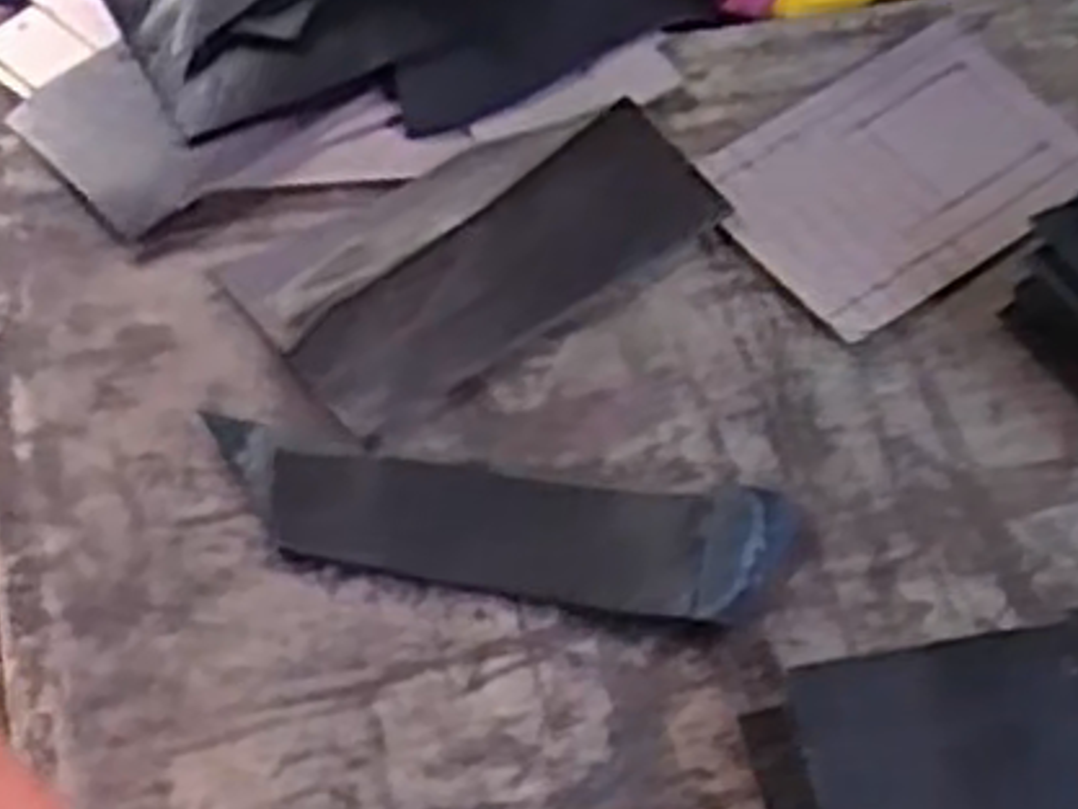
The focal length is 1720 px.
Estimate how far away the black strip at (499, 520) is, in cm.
51.3
